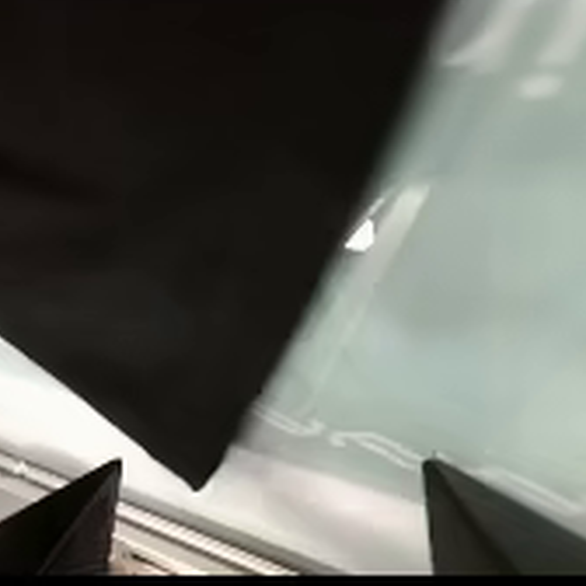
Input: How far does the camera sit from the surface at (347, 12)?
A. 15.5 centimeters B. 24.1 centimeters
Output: A. 15.5 centimeters
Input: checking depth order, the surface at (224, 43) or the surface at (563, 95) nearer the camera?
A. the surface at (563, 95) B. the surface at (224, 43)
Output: A. the surface at (563, 95)
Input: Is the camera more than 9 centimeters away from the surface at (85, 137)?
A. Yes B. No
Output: A. Yes
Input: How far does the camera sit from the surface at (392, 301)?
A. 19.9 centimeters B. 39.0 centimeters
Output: A. 19.9 centimeters
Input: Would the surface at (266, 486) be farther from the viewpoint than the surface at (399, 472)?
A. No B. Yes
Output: B. Yes
